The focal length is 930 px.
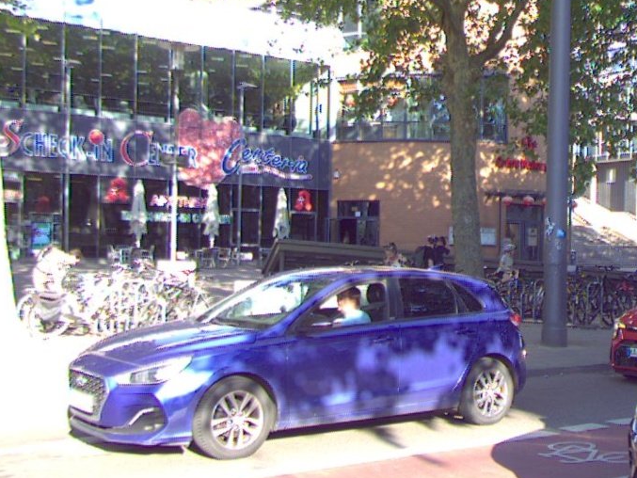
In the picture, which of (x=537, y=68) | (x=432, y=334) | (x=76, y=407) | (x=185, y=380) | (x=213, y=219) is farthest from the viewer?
(x=213, y=219)

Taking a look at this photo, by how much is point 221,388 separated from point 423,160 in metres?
38.4

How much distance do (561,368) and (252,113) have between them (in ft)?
134

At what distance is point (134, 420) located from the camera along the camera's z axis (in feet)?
23.8

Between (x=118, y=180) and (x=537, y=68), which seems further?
(x=118, y=180)

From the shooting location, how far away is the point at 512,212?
48.8 meters

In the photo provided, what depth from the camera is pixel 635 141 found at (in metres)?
29.5

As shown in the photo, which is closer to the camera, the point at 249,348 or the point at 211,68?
the point at 249,348

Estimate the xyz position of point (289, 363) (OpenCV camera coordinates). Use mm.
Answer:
(-219, 962, 7595)

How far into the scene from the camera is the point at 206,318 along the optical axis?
27.6ft

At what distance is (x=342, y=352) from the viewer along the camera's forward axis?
786cm

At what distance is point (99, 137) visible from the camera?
41810 mm

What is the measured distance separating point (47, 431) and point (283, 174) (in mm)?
37821

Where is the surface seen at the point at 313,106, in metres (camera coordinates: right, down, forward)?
(-0.13, -6.46, 48.29)

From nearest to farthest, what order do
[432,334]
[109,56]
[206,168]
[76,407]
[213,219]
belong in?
1. [76,407]
2. [432,334]
3. [213,219]
4. [206,168]
5. [109,56]

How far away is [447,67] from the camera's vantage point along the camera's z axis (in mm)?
18675

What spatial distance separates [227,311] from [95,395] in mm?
1328

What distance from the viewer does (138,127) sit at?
42635 millimetres

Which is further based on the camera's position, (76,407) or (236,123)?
(236,123)

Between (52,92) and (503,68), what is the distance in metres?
28.5

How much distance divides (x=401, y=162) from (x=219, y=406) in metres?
38.4

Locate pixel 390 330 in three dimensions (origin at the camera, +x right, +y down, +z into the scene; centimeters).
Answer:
(63, 77, 815)

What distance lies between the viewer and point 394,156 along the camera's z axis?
45.4 metres
